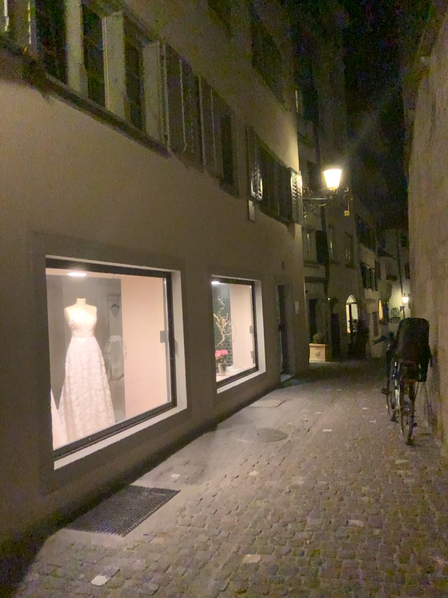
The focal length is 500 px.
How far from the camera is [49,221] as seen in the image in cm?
396

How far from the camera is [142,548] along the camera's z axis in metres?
3.27

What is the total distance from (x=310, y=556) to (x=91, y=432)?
7.90 feet

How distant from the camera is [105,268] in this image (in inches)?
187

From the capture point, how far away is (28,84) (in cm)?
383

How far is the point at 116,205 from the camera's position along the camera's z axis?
16.2ft

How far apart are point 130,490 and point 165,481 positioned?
1.04 feet

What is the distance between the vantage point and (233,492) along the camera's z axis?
13.3 ft

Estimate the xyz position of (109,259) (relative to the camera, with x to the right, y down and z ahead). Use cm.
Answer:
(-108, -32, 474)

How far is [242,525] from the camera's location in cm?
348

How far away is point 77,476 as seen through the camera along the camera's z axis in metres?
4.12

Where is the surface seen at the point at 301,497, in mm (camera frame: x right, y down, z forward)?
(609, 1599, 3873)

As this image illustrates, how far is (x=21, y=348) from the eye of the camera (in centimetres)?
360

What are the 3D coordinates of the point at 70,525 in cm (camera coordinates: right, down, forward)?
(-113, 172, 366)

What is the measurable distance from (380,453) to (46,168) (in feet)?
13.2

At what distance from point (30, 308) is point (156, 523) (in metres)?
1.83

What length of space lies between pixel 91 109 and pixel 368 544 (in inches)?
165

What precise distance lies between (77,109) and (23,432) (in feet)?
9.04
